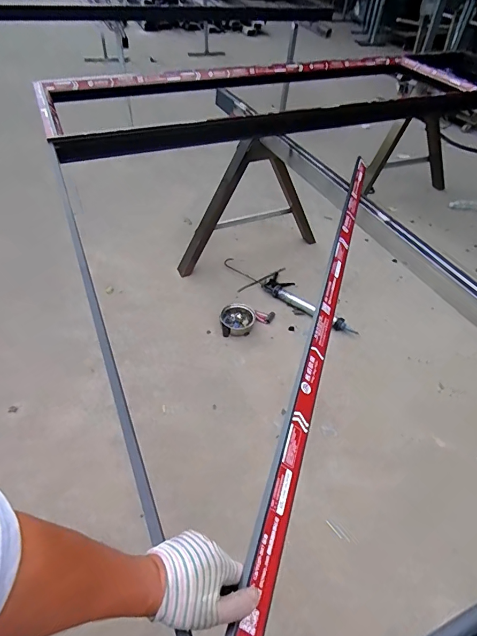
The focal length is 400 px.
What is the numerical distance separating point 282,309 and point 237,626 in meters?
1.63

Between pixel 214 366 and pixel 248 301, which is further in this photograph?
pixel 248 301

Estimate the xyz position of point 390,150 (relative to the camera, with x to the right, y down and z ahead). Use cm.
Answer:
(97.7, -107.7, 256.7)

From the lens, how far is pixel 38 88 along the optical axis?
66.82 inches

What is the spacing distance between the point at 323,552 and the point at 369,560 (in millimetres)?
152

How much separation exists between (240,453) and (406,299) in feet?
4.15

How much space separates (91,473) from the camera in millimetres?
1492

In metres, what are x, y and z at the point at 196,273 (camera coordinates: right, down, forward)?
(-0.231, -0.243, 2.199)

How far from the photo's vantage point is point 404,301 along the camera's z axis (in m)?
2.16

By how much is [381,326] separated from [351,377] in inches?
16.85

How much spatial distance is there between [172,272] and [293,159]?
87.6 cm

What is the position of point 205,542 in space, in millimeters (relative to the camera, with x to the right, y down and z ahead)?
(-42, 291, 516)

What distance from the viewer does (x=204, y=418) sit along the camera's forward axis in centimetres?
159.6

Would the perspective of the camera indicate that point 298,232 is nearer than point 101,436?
No

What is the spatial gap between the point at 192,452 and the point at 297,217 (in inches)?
58.75

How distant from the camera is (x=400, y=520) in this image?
1361 millimetres

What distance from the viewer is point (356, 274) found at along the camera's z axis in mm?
2372

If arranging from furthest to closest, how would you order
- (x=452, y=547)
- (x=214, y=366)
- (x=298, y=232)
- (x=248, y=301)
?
(x=298, y=232), (x=248, y=301), (x=214, y=366), (x=452, y=547)

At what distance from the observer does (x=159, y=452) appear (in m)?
1.49

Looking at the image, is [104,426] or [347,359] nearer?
[104,426]

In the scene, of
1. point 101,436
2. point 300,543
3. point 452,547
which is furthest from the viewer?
point 101,436

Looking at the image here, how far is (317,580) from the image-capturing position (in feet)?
4.36

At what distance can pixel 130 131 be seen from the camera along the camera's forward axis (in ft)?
5.04
